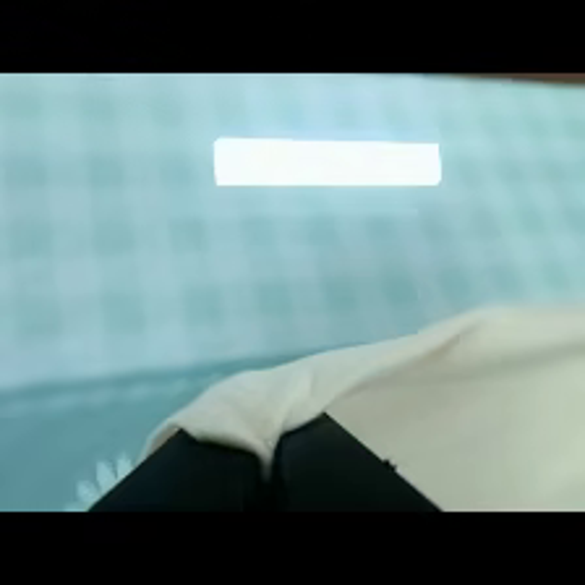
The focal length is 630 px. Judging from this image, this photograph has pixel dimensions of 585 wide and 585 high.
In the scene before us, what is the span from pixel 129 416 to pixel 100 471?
0.174ft

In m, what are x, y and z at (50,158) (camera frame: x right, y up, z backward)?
(-0.226, 0.148, -0.640)

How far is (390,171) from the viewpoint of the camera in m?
0.77

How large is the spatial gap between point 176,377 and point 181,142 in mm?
271

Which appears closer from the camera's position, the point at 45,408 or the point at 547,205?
the point at 45,408

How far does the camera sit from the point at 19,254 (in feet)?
1.94

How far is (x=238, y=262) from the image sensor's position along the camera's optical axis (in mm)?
658

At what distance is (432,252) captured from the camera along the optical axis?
74.2 centimetres

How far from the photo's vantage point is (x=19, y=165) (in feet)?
2.05

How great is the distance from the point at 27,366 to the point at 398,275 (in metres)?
0.40

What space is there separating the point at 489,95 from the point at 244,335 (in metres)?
0.54

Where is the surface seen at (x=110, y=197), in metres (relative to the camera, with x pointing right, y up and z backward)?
(-0.166, 0.108, -0.644)

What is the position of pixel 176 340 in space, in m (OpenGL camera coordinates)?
(-0.092, -0.037, -0.603)

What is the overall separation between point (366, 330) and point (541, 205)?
0.34 m

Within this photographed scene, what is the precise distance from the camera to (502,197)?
813 mm

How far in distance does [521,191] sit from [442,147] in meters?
0.12

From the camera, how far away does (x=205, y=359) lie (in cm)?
60.4

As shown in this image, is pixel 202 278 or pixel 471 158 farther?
pixel 471 158

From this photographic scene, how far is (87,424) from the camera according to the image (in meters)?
0.55

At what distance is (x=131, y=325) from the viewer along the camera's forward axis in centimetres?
59.6
